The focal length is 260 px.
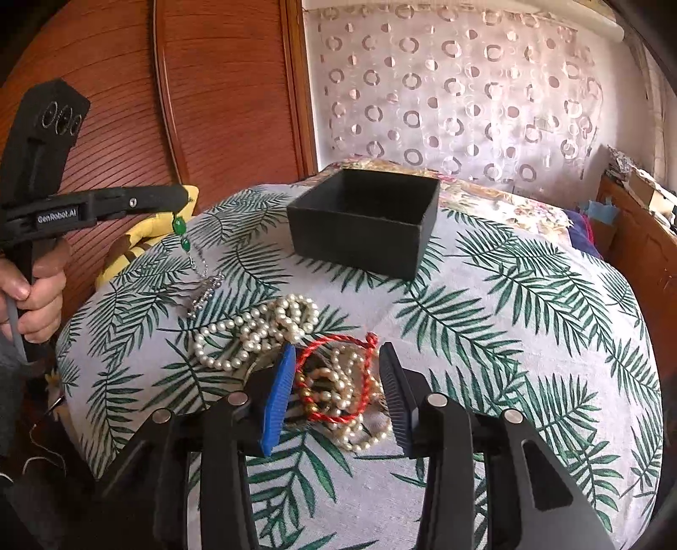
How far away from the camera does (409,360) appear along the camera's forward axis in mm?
167

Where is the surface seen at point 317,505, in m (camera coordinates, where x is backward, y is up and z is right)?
(-0.101, -0.116, -0.011)

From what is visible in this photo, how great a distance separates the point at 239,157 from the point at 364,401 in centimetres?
112.8

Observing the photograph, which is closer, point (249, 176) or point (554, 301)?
point (554, 301)

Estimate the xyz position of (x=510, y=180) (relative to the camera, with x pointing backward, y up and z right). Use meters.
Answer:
(-1.547, 0.804, 1.323)

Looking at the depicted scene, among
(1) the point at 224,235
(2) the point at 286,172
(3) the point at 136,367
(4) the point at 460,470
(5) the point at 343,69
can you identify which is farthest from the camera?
(5) the point at 343,69

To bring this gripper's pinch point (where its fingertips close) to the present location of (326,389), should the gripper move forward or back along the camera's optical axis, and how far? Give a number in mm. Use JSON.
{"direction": "forward", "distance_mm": 20}

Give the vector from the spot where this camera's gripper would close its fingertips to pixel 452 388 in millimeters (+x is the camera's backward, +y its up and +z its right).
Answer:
(-18, -30, 73)

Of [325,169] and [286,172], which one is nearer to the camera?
[286,172]

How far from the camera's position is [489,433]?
63 mm

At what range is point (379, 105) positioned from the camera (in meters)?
1.701

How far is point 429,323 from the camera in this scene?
0.190 m

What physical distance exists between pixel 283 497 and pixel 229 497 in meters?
0.095

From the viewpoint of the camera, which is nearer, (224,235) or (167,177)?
(224,235)

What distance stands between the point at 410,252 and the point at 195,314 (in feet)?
0.656

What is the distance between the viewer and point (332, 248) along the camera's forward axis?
0.805 feet

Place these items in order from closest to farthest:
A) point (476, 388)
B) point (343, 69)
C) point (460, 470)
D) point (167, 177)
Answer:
point (460, 470) < point (476, 388) < point (167, 177) < point (343, 69)

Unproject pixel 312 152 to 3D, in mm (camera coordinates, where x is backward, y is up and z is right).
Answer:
(-2166, 1219, -229)

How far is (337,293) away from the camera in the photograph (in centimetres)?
22.4

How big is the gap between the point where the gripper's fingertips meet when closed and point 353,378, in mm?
34

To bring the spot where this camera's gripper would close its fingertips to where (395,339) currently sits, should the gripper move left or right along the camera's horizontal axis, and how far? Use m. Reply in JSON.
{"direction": "right", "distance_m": 0.041}

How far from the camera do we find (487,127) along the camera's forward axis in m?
1.406

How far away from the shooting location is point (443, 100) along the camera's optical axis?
1.442 meters

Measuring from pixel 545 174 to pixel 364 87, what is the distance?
1.566 m

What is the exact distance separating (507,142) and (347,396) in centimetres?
208.0

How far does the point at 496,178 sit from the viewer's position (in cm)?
161.1

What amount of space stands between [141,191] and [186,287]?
0.479ft
